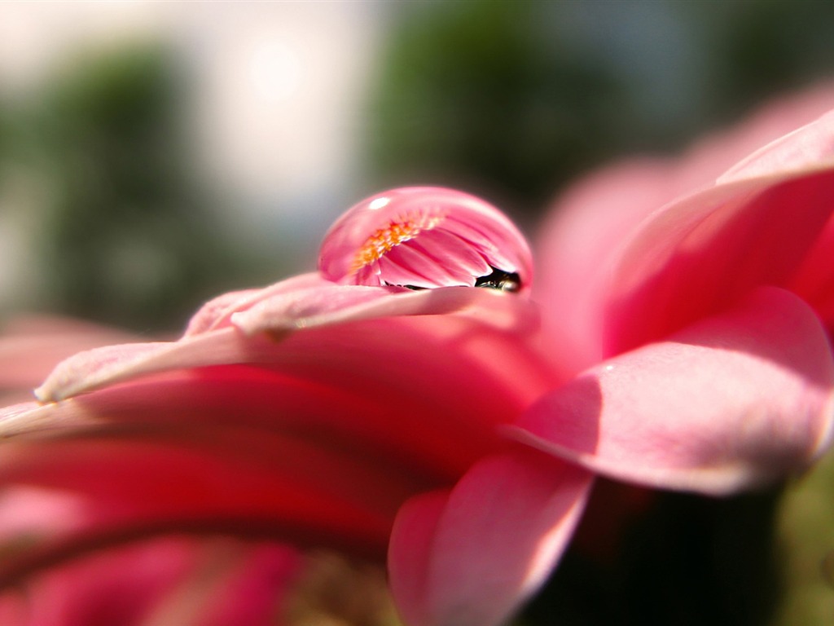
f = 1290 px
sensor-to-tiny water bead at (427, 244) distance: 4 cm.
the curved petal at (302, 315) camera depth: 3 cm.
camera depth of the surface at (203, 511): 4 cm.
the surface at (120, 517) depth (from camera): 4 cm.
